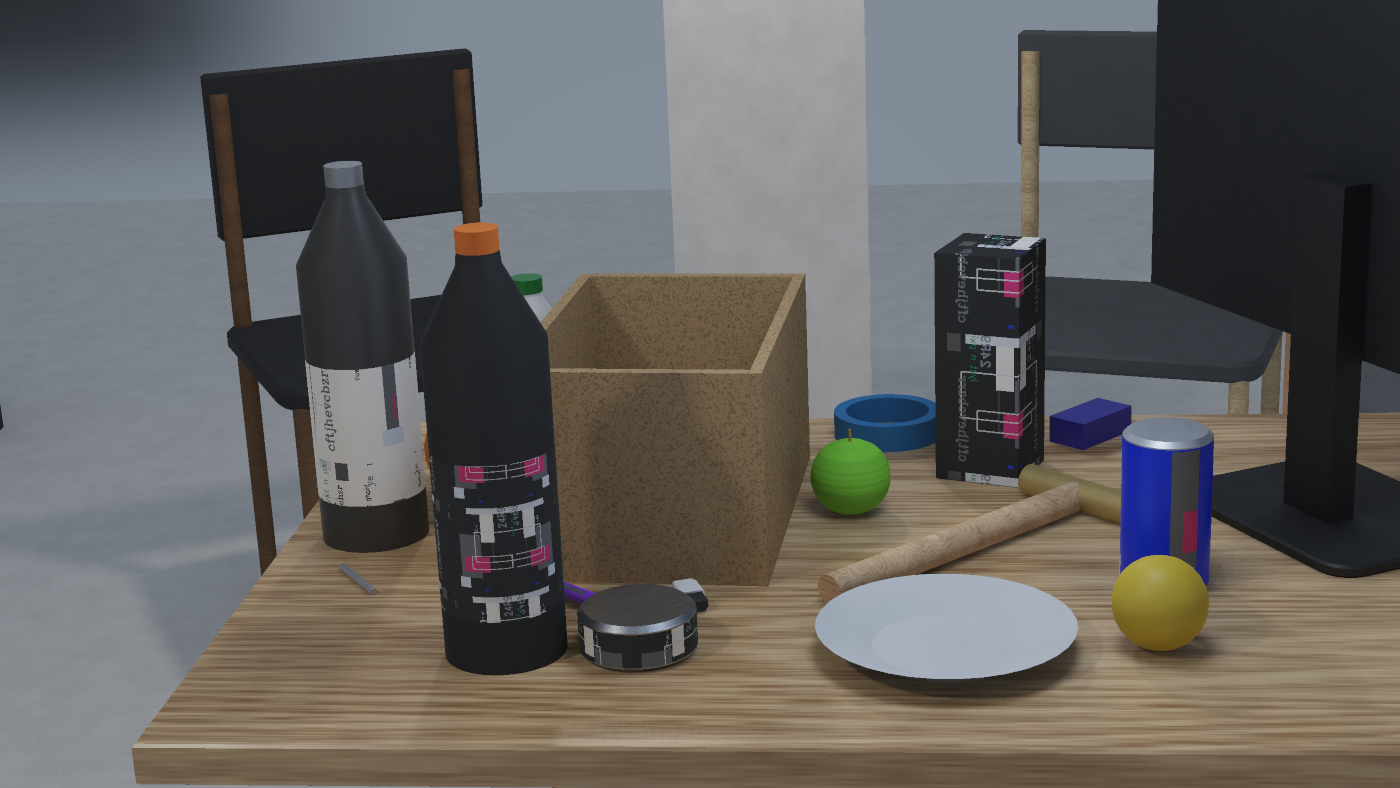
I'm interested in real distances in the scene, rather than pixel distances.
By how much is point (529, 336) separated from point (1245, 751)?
53.9 centimetres

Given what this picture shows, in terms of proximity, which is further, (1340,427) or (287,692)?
(1340,427)

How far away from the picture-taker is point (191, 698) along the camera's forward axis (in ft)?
4.83

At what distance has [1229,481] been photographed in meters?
1.77

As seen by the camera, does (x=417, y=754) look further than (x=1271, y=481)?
No

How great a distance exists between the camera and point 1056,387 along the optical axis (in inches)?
171.08

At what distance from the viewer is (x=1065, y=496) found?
5.646 ft

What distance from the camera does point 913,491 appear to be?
5.935ft

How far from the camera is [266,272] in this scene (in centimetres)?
557.8

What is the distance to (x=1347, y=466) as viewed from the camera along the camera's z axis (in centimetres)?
166.4

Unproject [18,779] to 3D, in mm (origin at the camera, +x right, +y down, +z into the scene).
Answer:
(-918, 520, 2860)

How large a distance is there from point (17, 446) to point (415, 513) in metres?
2.76

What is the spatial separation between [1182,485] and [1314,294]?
218 millimetres

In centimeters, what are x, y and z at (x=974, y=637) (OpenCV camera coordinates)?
(19.5, 17.3, 150.6)

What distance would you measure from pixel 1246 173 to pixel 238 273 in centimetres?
190.4

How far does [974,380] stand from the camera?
1.79 m

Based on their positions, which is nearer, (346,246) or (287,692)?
(287,692)
